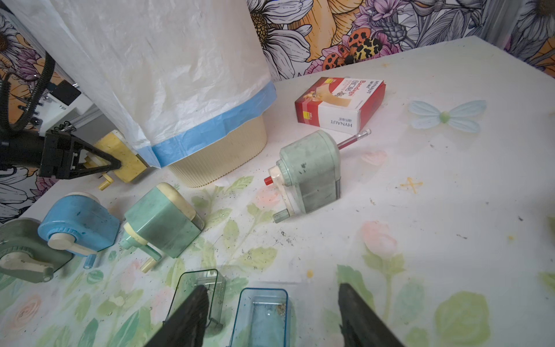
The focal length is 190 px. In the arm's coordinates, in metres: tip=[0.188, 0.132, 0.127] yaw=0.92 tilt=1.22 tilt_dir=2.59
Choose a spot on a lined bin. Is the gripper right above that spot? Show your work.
Lined bin: at (168, 75)
Spot straight below the gripper: (307, 331)
Offset right in the picture ~ -0.103 m
Offset up in the picture ~ 0.190 m
Picture right, in the arm's axes = (cos(yaw), sin(yaw)) = (cos(0.92), sin(0.92)) = (0.606, 0.796)
Picture up, in the arm's axes = (-sin(yaw), cos(yaw)) = (-0.796, 0.606)
Move = offset right * picture right + offset up * picture up = -0.103 * (0.606, 0.796) + 0.190 * (-0.796, 0.606) = (-0.214, 0.033) m
Target = tip + move = (0.188, 0.132) + (-0.214, 0.033) = (-0.026, 0.165) m
Distance to move = sqrt((-0.214)**2 + 0.033**2) = 0.217 m
Lined up (within 0.02 m)? 0.217 >= 0.02, so no
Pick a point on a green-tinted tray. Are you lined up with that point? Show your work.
Green-tinted tray: at (210, 278)
Spot straight below the gripper: (307, 331)
Offset right in the picture ~ -0.111 m
Offset up in the picture ~ 0.051 m
Picture right, in the arm's axes = (cos(yaw), sin(yaw)) = (cos(0.92), sin(0.92)) = (0.606, 0.796)
Picture up, in the arm's axes = (-sin(yaw), cos(yaw)) = (-0.796, 0.606)
Move = offset right * picture right + offset up * picture up = -0.111 * (0.606, 0.796) + 0.051 * (-0.796, 0.606) = (-0.108, -0.057) m
Target = tip + move = (0.188, 0.132) + (-0.108, -0.057) = (0.080, 0.075) m
Distance to move = sqrt((-0.108)**2 + (-0.057)**2) = 0.122 m
Lined up (within 0.02 m)? 0.122 >= 0.02, so no
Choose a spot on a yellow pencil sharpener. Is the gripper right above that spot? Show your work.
Yellow pencil sharpener: at (121, 154)
Spot straight below the gripper: (307, 331)
Offset right in the picture ~ -0.327 m
Offset up in the picture ~ 0.266 m
Picture right, in the arm's axes = (cos(yaw), sin(yaw)) = (cos(0.92), sin(0.92)) = (0.606, 0.796)
Picture up, in the arm's axes = (-sin(yaw), cos(yaw)) = (-0.796, 0.606)
Move = offset right * picture right + offset up * picture up = -0.327 * (0.606, 0.796) + 0.266 * (-0.796, 0.606) = (-0.410, -0.099) m
Target = tip + move = (0.188, 0.132) + (-0.410, -0.099) = (-0.222, 0.033) m
Distance to move = sqrt((-0.410)**2 + (-0.099)**2) = 0.422 m
Lined up (within 0.02 m)? 0.422 >= 0.02, so no
